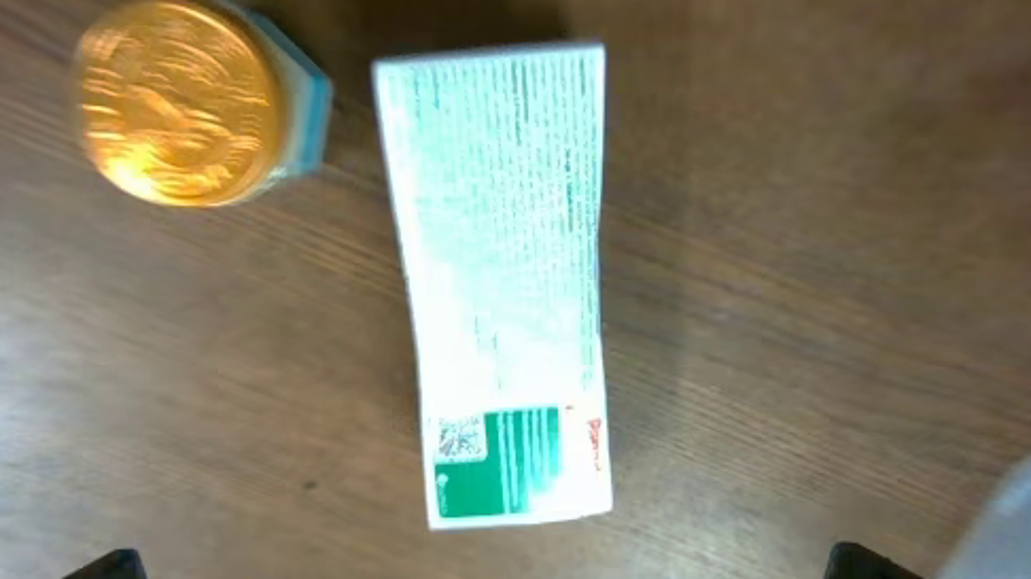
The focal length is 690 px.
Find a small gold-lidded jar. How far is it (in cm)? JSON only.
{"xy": [189, 94], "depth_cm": 13.1}
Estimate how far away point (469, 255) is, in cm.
16.1
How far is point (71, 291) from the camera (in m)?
0.196
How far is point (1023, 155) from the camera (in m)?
0.190
